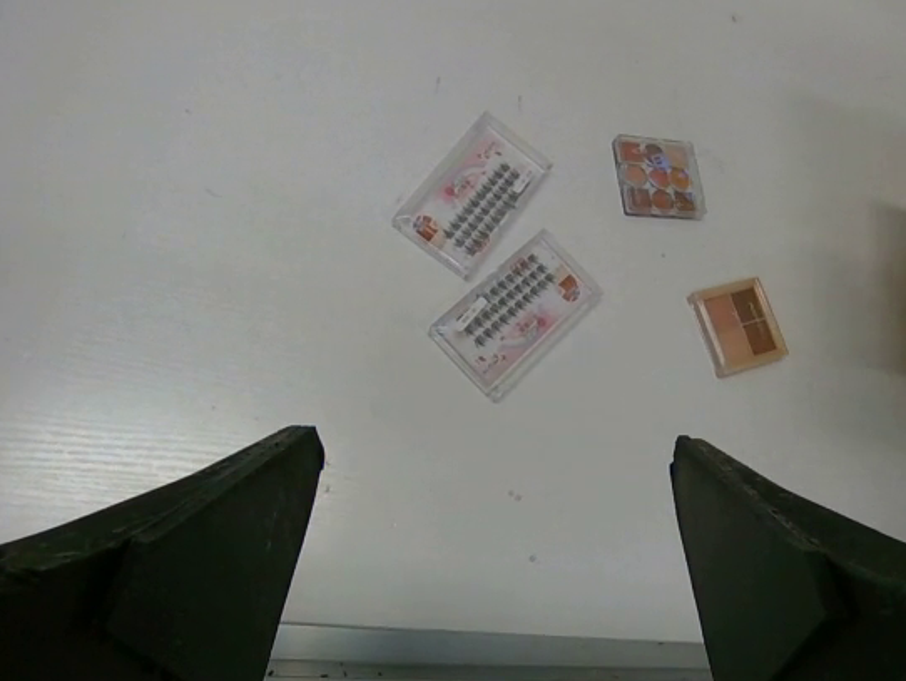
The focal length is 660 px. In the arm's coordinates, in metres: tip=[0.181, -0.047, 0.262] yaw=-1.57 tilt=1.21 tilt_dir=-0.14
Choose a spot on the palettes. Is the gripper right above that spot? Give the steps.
Palettes: at (657, 176)
Where the gripper would land: (353, 526)
Gap right in the image ≈ 0.214 m
Gap up in the image ≈ 0.282 m
Image right, in the arm's axes = (cos(yaw), sin(yaw)) = (cos(-1.57), sin(-1.57)) = (0.001, -1.000)
Image up, in the arm's axes = (-sin(yaw), cos(yaw)) = (1.000, 0.001)
Move = gap right × image right + gap up × image up = 0.214 × (0.001, -1.000) + 0.282 × (1.000, 0.001) = (0.282, -0.214) m
Goal = tip + move = (0.181, -0.047) + (0.282, -0.214) = (0.463, -0.261) m
Distance to move = √(0.282² + (-0.214)²) = 0.354 m
Lined up (within 0.02 m)? 0.354 ≥ 0.02, so no
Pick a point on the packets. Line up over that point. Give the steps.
Packets: at (472, 218)
Where the gripper would land: (353, 526)
Gap right in the image ≈ 0.063 m
Gap up in the image ≈ 0.213 m
Image right, in the arm's axes = (cos(yaw), sin(yaw)) = (cos(-1.57), sin(-1.57)) = (0.001, -1.000)
Image up, in the arm's axes = (-sin(yaw), cos(yaw)) = (1.000, 0.001)
Move = gap right × image right + gap up × image up = 0.063 × (0.001, -1.000) + 0.213 × (1.000, 0.001) = (0.213, -0.063) m
Goal = tip + move = (0.181, -0.047) + (0.213, -0.063) = (0.394, -0.110) m
Distance to move = √(0.213² + (-0.063)²) = 0.222 m
Lined up before the move (within 0.02 m)? 0.222 ≥ 0.02, so no
